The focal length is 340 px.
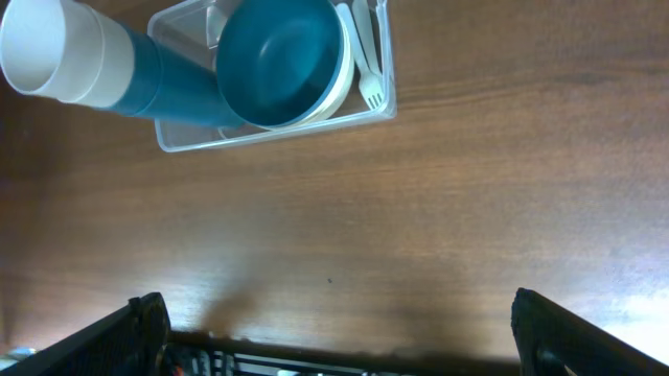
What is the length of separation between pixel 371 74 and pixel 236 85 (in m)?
0.17

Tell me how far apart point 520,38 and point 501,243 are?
232 mm

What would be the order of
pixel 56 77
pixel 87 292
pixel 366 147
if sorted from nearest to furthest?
pixel 56 77, pixel 366 147, pixel 87 292

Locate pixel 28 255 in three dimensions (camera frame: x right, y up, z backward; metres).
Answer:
(-0.670, -0.152, -0.743)

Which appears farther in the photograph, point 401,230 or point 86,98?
point 401,230

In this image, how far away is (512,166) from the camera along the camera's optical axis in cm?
38.0

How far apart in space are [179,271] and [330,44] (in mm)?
440

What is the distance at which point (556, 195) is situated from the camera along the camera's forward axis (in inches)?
14.36

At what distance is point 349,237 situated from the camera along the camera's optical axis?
1.499 feet

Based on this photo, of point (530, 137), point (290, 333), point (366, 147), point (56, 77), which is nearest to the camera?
point (56, 77)

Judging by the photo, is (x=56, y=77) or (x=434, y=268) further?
(x=434, y=268)

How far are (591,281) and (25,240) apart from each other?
1.03 m

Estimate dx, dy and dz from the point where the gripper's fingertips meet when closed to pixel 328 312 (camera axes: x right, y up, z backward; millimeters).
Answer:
(-4, -141, -377)

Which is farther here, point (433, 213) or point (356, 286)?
point (356, 286)

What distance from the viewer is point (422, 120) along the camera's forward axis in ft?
1.36

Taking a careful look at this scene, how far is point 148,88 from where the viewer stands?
0.34 meters

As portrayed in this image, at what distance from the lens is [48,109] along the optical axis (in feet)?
2.31

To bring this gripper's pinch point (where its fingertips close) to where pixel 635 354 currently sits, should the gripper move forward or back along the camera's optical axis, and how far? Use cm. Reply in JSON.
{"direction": "back", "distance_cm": 3.3}

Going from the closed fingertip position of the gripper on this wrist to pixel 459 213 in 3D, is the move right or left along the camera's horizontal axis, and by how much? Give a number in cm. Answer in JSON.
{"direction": "right", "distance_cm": 15.3}

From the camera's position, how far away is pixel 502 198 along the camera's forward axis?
385 mm

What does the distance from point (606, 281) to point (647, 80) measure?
20.6 centimetres

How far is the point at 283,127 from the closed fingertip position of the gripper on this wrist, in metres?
0.31

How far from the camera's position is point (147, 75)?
0.34 metres

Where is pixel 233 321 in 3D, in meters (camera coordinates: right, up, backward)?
(-0.154, -0.212, -0.533)

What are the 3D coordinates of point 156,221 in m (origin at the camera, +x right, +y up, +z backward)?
(-0.308, -0.062, -0.593)

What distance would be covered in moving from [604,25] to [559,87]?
2.76 inches

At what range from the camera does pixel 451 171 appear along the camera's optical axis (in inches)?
15.97
